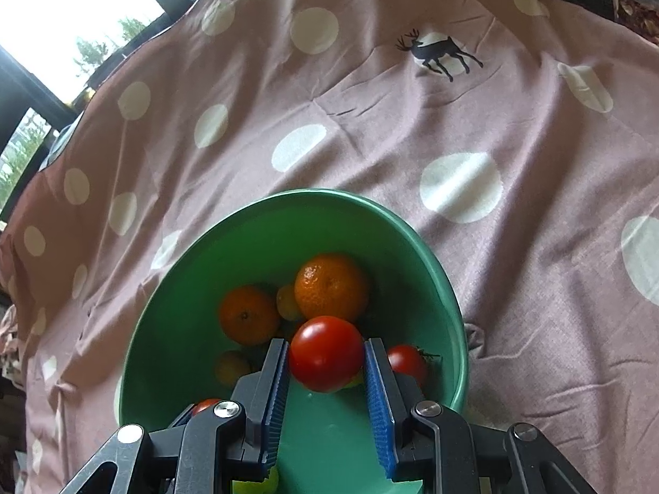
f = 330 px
Q: How far into the scene is the oval red tomato at pixel (327, 349), counting from the camera (inches)? Round it. Just the number.
A: 4
Q: Please work out how wide the oval red tomato at pixel (327, 349) is. (Unit: inches) Round it. Just the number.
A: 1
Q: How far from the camera would you say the small yellow fruit at pixel (286, 303) is (inches)? Round it. Just the number.
A: 8
Q: The oval red tomato at pixel (327, 349) from the green fruit at pixel (250, 492), distance (inches)? Round it. Just the number.
A: 5
